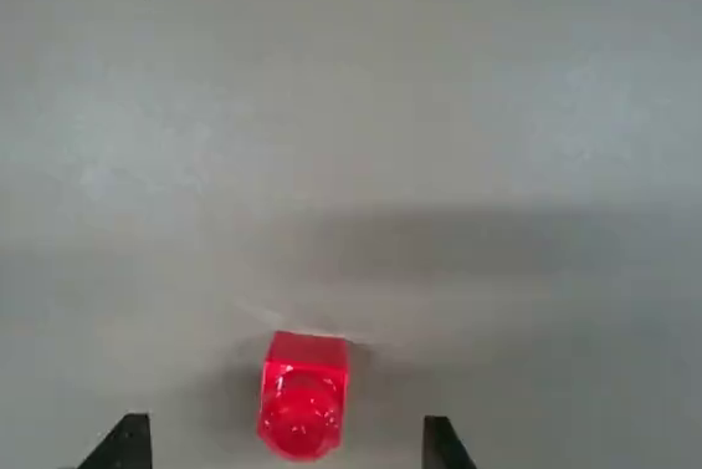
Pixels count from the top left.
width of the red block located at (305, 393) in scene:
2.9 cm
